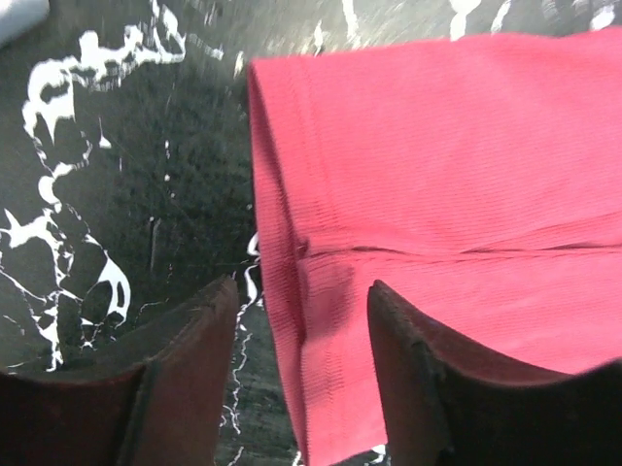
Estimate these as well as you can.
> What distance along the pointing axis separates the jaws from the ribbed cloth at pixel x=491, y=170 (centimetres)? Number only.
3.8
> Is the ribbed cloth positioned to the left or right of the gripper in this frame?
right
